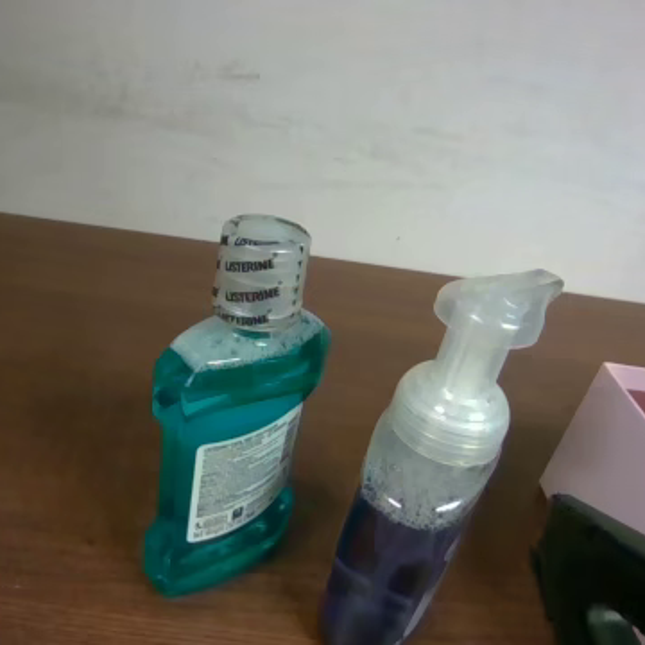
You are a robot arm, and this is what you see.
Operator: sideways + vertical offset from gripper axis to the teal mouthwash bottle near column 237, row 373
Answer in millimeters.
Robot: left by 8 and down by 34
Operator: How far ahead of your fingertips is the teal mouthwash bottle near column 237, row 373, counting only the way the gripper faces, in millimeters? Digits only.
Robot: 105
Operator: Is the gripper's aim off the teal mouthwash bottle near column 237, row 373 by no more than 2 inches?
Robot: Yep
